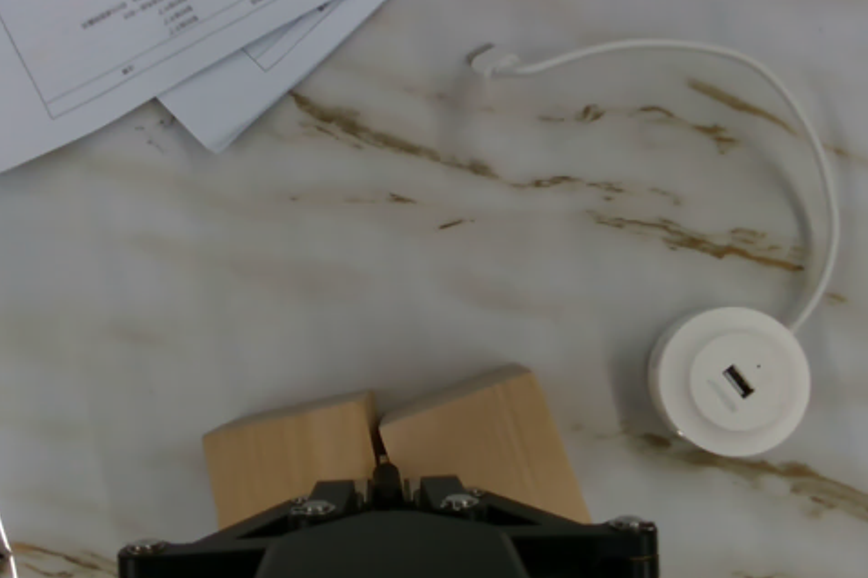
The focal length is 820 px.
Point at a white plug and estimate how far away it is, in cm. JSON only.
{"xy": [726, 362], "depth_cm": 32.7}
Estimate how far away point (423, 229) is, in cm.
35.5
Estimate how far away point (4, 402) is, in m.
0.35
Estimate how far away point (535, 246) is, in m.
0.35
